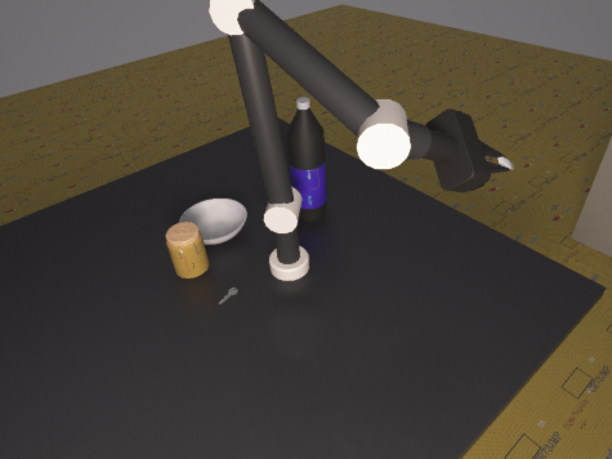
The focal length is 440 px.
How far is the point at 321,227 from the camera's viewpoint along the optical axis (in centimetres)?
111.3

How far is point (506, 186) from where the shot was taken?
269.2cm

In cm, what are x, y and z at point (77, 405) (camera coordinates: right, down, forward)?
(-39.6, 30.4, 78.4)

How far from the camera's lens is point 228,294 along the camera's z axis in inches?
37.62

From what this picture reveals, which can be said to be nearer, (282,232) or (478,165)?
(478,165)

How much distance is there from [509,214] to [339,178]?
1601 mm

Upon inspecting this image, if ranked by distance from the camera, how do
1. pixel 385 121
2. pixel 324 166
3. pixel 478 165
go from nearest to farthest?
pixel 385 121 → pixel 478 165 → pixel 324 166

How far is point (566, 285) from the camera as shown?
0.923m

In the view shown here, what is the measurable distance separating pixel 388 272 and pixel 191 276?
0.438 m

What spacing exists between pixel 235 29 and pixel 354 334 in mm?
581

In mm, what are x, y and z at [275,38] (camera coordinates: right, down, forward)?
(-44, -270, 610)

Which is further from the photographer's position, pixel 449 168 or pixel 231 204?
pixel 231 204

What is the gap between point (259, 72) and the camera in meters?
0.701

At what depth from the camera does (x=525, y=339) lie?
0.831 m

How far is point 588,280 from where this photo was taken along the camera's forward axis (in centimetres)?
93.0

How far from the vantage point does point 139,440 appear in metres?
0.731

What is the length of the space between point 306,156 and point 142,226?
18.94 inches
